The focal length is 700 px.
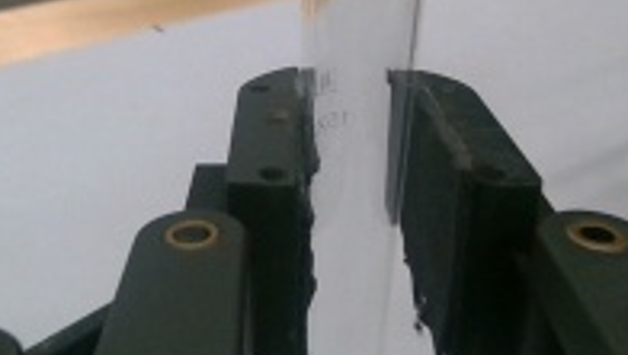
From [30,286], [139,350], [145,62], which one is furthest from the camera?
[145,62]

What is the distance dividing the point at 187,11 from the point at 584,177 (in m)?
0.285

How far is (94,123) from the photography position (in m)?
0.351

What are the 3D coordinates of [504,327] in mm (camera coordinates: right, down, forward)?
(22, 17, 85)

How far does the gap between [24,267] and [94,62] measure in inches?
6.06

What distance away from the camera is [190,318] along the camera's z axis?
0.062 meters

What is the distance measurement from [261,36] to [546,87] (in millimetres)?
176

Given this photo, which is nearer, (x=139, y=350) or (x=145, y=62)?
(x=139, y=350)

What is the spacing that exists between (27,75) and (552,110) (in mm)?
298

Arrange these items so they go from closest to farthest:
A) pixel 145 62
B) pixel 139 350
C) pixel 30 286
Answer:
pixel 139 350
pixel 30 286
pixel 145 62

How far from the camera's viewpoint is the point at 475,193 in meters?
0.078

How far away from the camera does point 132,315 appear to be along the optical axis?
2.43 inches

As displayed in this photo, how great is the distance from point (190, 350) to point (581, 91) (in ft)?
1.336

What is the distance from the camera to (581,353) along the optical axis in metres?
0.063

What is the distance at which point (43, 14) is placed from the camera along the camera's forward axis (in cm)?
46.3

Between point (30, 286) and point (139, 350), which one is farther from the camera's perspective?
point (30, 286)

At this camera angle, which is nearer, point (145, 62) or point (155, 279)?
point (155, 279)

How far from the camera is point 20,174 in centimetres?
31.7

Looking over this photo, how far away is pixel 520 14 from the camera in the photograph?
0.490 metres

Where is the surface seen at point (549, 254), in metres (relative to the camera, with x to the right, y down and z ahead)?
(0.023, 0.007, 0.071)

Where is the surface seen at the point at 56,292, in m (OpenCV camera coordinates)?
(-0.101, 0.045, 0.271)

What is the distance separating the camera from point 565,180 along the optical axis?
356 millimetres

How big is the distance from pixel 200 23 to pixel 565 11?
0.864ft
